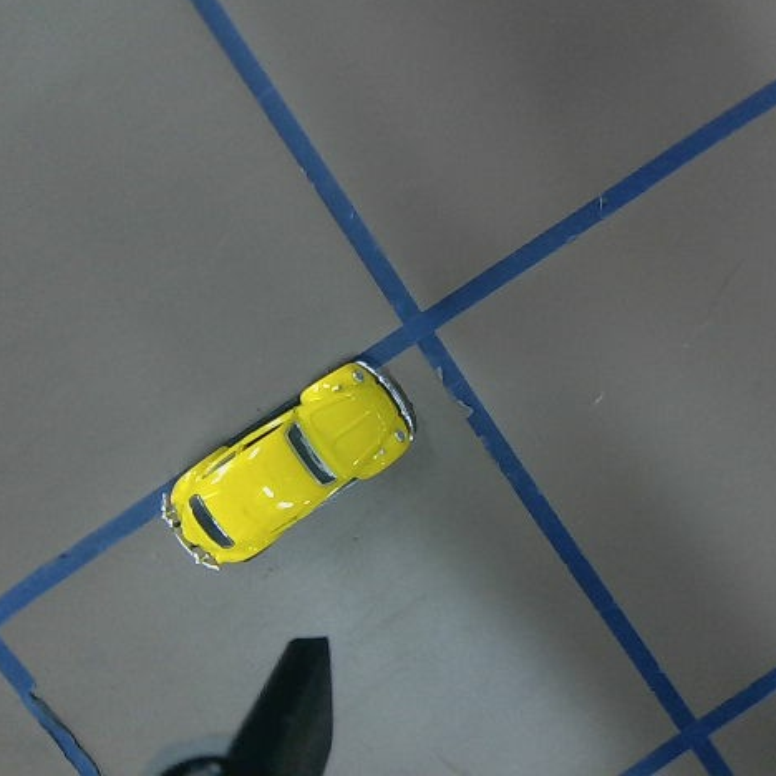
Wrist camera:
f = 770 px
Operator here: in the gripper camera, should I jog up or down to aim at the yellow beetle car located at (347, 428)? up
Q: lateral offset of the yellow beetle car located at (347, 428) from the end effector's fingertips. 7.5 cm to the left
What forward advance puts the fingertips level with the yellow beetle car located at (347, 428)? 15.7 cm
